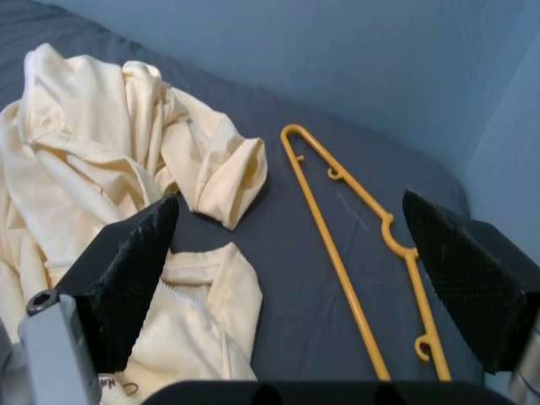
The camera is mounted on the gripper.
In the real scene, the spot at pixel (229,31) and the garment @ (101,170) are separated by 40 centimetres, point to point.
Looking through the camera, the garment @ (101,170) is about 32 centimetres away.
The picture puts the spot at pixel (480,337) at a depth of 8 centimetres.
From where the picture was taken, the spot at pixel (437,137) is about 51 centimetres away.
